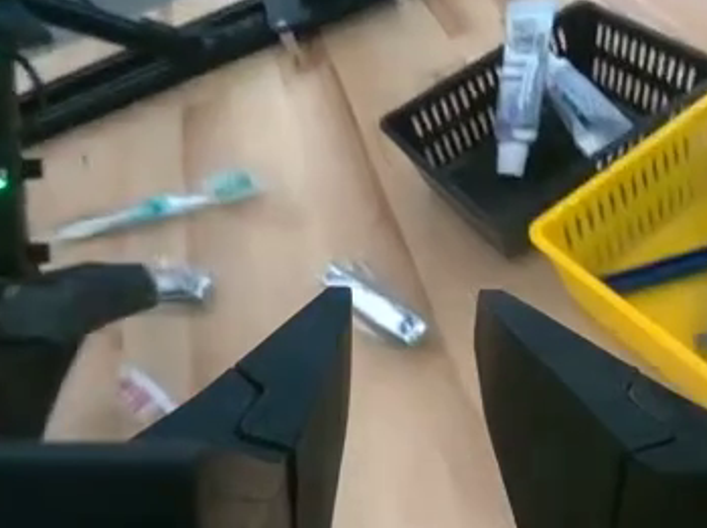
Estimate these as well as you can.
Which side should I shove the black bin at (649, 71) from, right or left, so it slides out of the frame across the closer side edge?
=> Left
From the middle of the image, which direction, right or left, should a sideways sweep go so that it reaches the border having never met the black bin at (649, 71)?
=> Left
